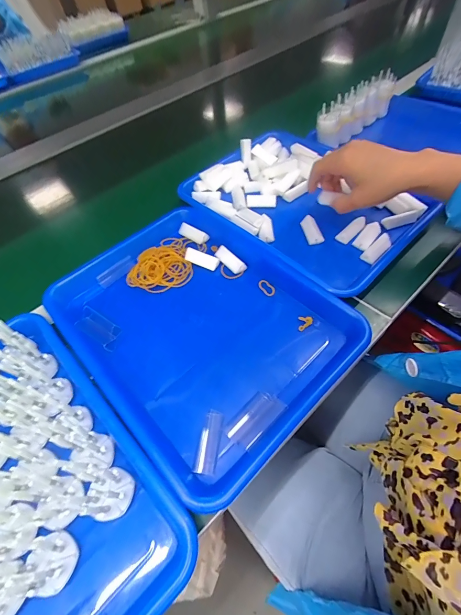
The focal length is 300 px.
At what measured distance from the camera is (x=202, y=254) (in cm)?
41.3

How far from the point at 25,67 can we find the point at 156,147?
67.9 cm

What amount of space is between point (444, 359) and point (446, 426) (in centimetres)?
5.9

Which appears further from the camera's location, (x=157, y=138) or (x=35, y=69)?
(x=157, y=138)

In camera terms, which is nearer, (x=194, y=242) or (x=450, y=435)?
(x=450, y=435)

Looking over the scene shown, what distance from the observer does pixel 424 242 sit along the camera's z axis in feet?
1.309

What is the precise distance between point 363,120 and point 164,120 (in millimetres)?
1209

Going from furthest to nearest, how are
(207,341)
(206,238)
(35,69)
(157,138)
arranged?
(157,138) > (35,69) > (206,238) > (207,341)

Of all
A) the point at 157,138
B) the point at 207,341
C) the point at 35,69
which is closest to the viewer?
the point at 207,341

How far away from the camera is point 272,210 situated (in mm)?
470

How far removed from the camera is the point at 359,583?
310mm

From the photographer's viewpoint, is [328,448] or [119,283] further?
[328,448]

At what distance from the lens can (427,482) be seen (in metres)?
0.234

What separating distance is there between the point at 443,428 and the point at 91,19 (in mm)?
1705

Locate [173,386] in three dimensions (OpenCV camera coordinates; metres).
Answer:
(-0.064, 0.088, 0.337)

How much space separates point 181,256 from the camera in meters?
0.427

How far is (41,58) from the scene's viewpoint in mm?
1008

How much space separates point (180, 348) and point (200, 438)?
115 mm

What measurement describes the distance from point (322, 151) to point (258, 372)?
39.7 centimetres

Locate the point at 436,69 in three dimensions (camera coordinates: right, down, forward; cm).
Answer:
(39.6, -45.7, 57.9)

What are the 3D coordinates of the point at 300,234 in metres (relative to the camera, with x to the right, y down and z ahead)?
(0.101, -0.106, 0.435)

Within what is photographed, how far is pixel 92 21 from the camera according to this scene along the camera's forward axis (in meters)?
1.183

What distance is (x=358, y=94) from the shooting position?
545 millimetres
